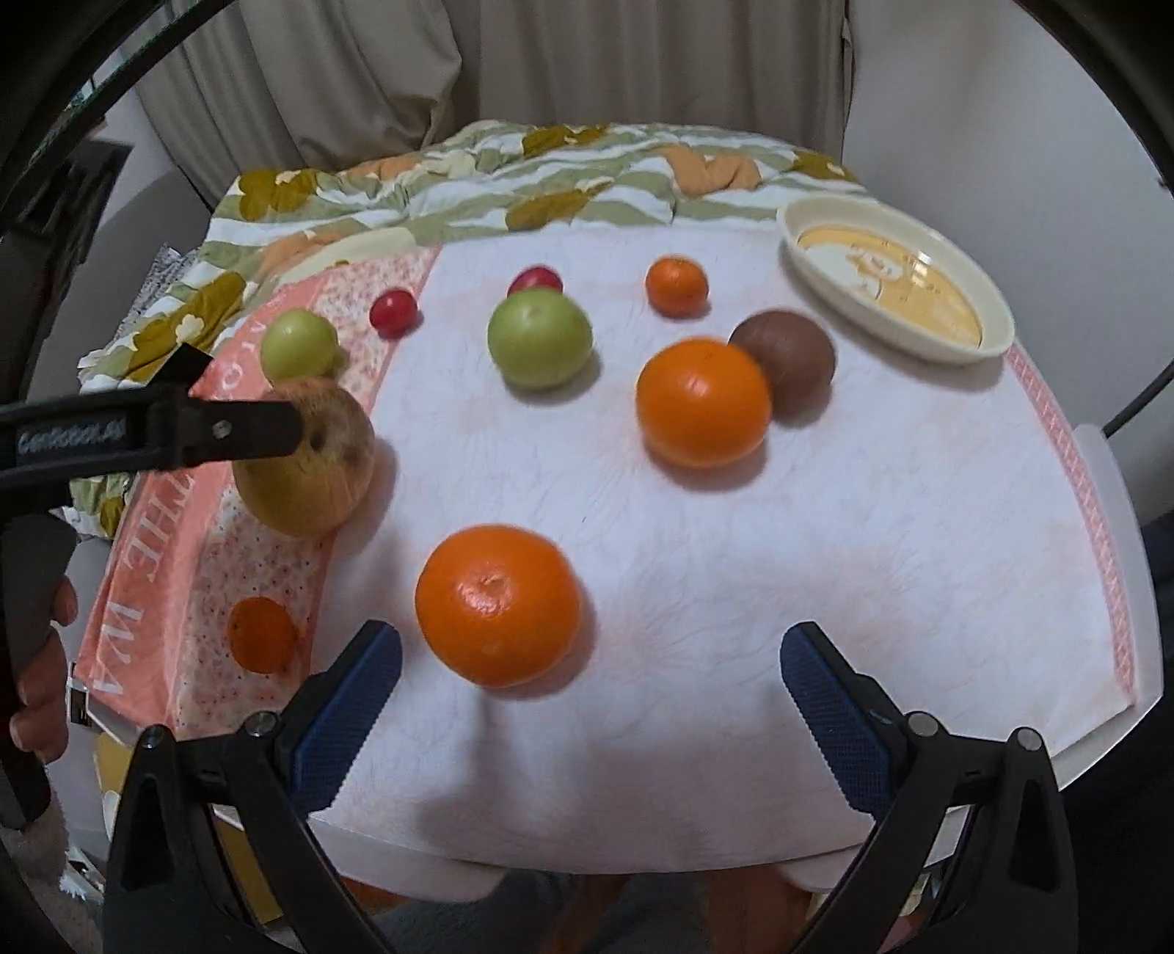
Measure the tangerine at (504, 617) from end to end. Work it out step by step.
True size ~ 5.6 cm
Edge pixels: (461, 530), (535, 677)
Size in pixels = sqrt((535 - 461)**2 + (677 - 530)**2) = 165 px
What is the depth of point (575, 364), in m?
0.210
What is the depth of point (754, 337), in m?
0.188
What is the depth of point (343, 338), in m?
0.271
